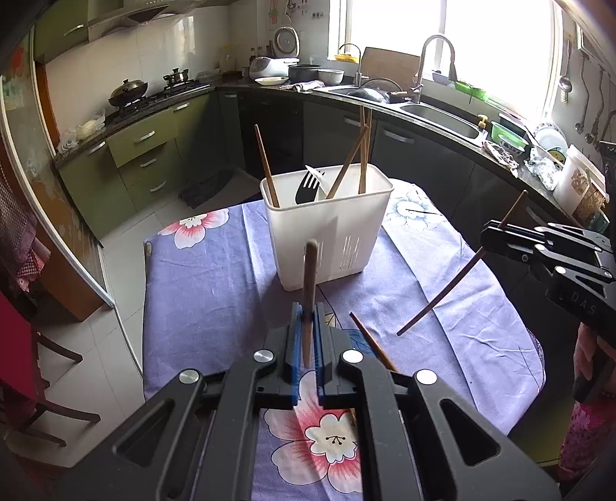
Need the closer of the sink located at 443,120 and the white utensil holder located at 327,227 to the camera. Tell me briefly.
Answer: I'd say the white utensil holder.
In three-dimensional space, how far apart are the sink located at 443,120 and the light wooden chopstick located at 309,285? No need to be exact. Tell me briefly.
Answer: Approximately 126 centimetres.
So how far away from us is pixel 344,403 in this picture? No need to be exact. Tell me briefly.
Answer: Close to 7 centimetres.
